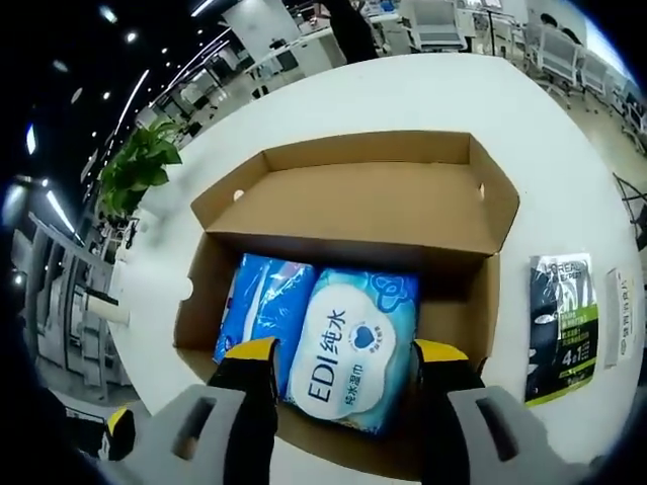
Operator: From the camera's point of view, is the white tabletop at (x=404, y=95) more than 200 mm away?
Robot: yes
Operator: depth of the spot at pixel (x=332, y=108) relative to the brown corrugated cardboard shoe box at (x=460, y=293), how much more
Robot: 250 mm
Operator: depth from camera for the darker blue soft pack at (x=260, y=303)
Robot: 198 mm
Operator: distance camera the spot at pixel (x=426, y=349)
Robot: 87 mm
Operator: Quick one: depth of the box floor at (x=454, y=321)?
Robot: 159 mm
